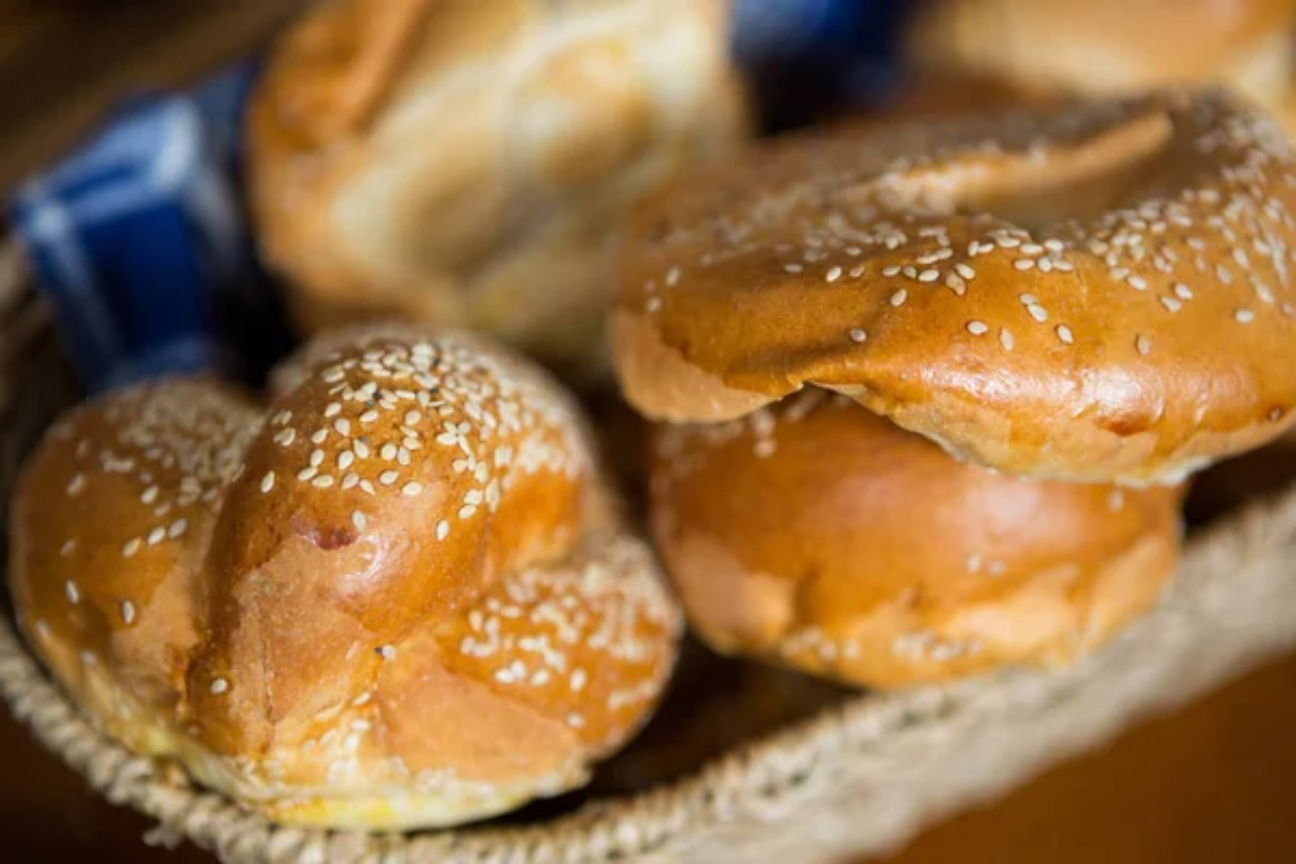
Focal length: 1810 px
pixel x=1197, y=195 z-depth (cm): 28.0
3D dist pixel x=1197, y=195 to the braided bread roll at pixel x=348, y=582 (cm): 14.2
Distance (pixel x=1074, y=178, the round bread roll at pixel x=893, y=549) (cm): 6.8
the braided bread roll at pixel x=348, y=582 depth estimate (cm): 26.1
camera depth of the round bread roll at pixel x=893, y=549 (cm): 28.6
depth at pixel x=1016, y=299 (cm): 25.9
